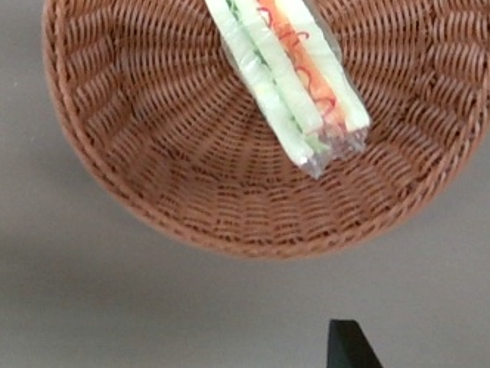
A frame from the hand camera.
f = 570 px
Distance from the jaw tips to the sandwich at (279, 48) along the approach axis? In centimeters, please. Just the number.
16.8
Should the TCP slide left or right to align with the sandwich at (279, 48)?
right
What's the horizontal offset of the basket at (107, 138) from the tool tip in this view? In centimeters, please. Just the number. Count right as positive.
-5.6
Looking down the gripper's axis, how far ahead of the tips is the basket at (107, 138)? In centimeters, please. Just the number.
24.2
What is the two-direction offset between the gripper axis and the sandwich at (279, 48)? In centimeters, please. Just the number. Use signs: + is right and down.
5.4, -7.8
